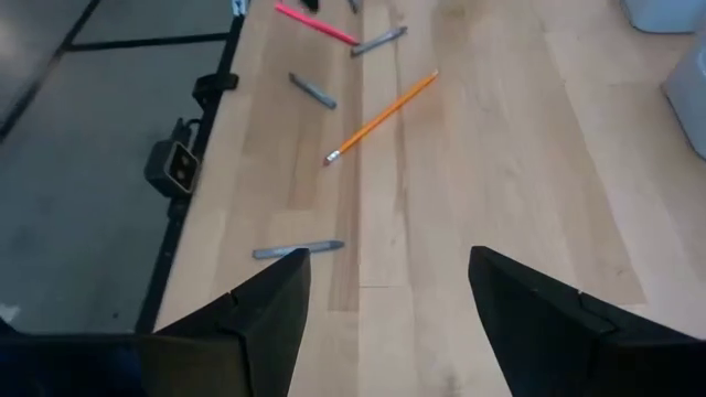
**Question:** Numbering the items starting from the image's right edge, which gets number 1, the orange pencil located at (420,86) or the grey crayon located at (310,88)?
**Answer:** The orange pencil.

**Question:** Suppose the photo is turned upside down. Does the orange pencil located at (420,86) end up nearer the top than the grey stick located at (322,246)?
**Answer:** No.

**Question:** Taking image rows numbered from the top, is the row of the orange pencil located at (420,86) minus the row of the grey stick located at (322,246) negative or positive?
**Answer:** Negative.

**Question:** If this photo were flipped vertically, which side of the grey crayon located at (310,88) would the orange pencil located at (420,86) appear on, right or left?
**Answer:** Right.

